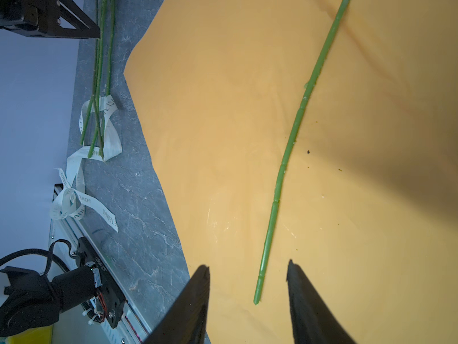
The depth at the stem at pixel (277, 191) is one hundred eighty-two millimetres.
The depth at the surface at (451, 40) is one hundred six millimetres.
Seen from the camera, the surface at (146, 322) lies at a depth of three hundred forty-three millimetres.
